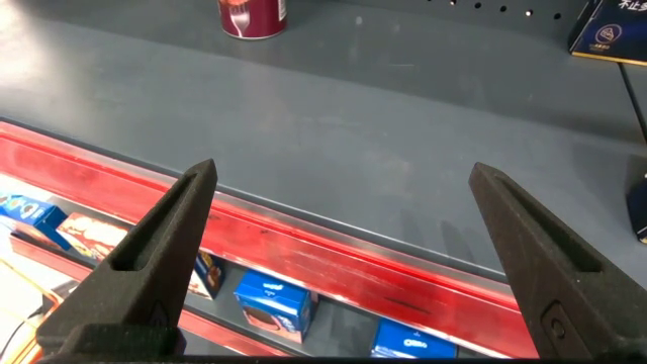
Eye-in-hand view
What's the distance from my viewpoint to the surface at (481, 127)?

22.7cm.

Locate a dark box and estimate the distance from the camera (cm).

(612, 30), 28.4cm

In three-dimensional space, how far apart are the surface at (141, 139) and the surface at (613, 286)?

23.9cm.

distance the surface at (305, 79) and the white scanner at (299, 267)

White scanner not visible.

